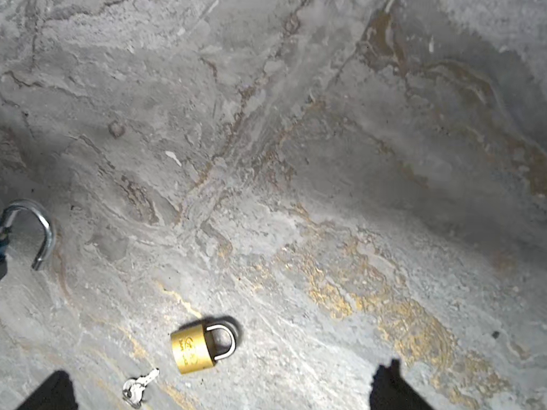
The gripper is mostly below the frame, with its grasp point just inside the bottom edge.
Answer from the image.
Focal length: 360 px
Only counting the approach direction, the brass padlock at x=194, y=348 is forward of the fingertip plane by 9.4 cm.
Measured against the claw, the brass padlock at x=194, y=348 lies left.
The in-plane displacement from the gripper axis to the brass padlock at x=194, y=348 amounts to 1.6 cm to the left and 9.6 cm down.
